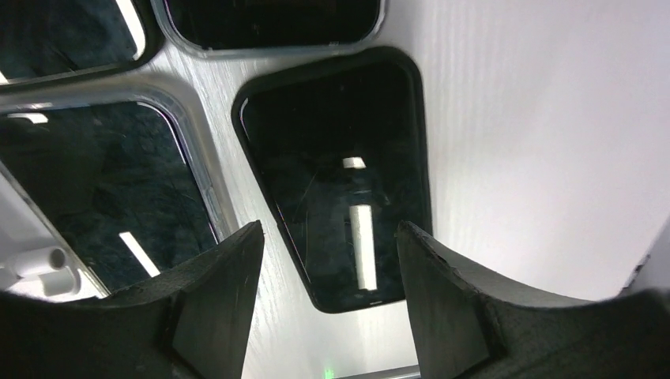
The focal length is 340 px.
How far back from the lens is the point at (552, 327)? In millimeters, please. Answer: Its depth is about 47 mm.
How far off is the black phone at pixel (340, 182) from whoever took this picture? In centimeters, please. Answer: Somewhere near 15.7 cm.
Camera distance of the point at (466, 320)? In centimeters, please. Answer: About 7.4 cm.
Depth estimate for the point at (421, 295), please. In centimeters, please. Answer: 11.0 cm from the camera.
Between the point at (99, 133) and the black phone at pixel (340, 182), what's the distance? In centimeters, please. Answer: They're about 9.9 cm apart.
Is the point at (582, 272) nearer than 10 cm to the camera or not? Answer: No
